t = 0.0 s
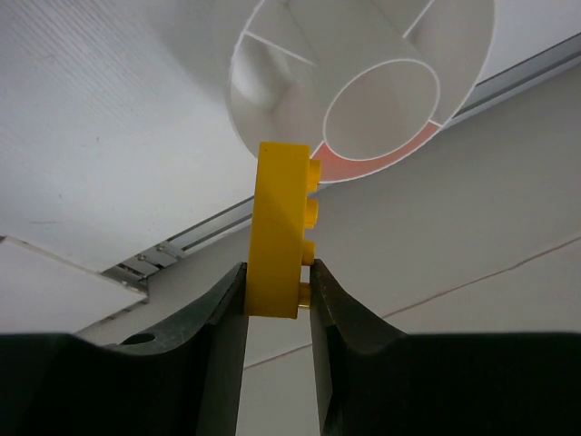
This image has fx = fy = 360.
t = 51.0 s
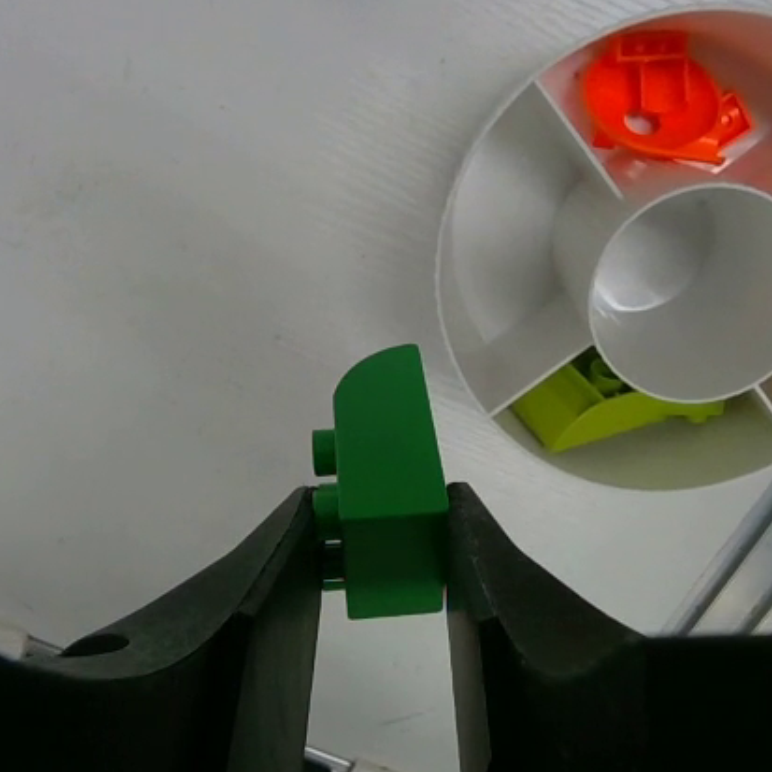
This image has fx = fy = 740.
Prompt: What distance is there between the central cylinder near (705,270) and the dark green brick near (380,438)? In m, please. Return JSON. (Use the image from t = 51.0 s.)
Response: {"result_m": 0.188}

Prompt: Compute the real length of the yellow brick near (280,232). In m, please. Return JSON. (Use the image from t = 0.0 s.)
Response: {"result_m": 0.063}

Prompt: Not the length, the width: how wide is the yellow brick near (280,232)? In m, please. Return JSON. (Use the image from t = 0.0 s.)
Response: {"result_m": 0.019}

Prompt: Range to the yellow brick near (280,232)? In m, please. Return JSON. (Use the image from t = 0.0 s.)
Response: {"result_m": 0.129}

